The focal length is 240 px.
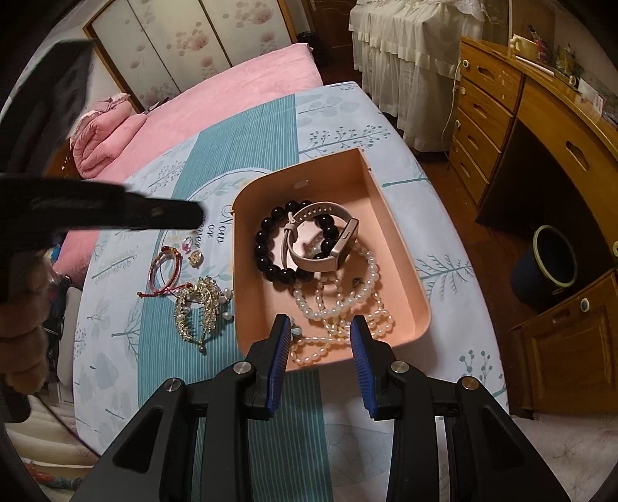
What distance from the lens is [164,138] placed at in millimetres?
842

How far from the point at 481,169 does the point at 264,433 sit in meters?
1.042

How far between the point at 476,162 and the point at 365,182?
0.853 meters

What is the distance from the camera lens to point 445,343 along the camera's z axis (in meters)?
0.159

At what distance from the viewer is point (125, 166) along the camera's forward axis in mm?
887

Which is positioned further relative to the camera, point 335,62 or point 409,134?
point 335,62

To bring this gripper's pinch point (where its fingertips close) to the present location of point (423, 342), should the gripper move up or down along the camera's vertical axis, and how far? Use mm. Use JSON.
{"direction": "down", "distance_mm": 24}

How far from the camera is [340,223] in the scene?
22.4 centimetres

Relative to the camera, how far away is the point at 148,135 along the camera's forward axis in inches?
40.31

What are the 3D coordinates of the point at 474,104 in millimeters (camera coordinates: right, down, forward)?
(579, -593, 584)

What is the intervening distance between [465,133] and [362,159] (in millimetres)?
903

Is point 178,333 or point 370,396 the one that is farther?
point 178,333

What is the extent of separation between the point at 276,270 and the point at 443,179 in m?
1.127

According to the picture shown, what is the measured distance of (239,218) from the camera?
0.688 ft

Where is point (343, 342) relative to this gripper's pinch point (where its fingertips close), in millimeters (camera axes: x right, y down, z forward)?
(18, 23, 45)

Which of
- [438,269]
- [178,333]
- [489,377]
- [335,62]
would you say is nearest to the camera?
[489,377]

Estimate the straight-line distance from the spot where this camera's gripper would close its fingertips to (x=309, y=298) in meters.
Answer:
0.070

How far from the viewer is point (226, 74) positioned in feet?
3.994

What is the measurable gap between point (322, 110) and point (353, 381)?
39.7 centimetres

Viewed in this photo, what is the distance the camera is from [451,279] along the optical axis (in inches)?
7.10

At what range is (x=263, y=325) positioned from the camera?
191 millimetres

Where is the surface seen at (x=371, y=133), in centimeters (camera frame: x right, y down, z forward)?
(7.3, -18.0, 28.6)

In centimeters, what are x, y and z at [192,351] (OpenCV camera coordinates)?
(-12.7, 8.8, 20.3)

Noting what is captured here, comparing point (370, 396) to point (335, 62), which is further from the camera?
point (335, 62)

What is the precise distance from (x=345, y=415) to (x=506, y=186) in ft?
3.287

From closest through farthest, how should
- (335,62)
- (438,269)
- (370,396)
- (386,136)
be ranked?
(370,396) < (438,269) < (386,136) < (335,62)

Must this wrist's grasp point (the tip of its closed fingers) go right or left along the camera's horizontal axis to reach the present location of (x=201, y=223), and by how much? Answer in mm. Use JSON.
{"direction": "left", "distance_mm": 78}
